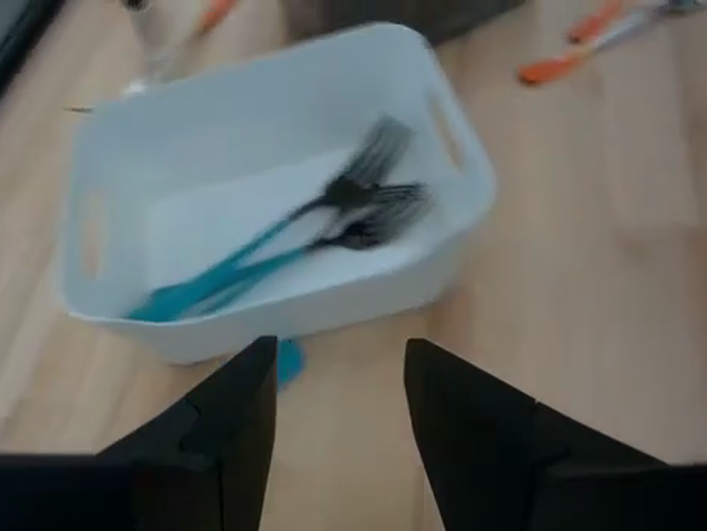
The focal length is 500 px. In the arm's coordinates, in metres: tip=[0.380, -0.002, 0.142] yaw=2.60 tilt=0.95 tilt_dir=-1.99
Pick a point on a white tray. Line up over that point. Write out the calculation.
White tray: pixel (204, 153)
Spot straight below the gripper: (380, 492)
Error right in the image ~ -0.094 m
Error up in the image ~ 0.197 m
Image right, in the arm's axes = (cos(yaw), sin(yaw)) = (cos(2.60), sin(2.60)) = (-0.857, 0.516)
Image up, in the arm's axes = (-sin(yaw), cos(yaw)) = (-0.516, -0.857)
Move = error right * image right + error up * image up = -0.094 * (-0.857, 0.516) + 0.197 * (-0.516, -0.857) = (-0.021, -0.217) m
Goal = tip + move = (0.380, -0.002) + (-0.021, -0.217) = (0.359, -0.219) m
Distance to move = sqrt((-0.021)**2 + (-0.217)**2) = 0.218 m
Lined up to begin with (within 0.02 m)? 0.218 >= 0.02, so no
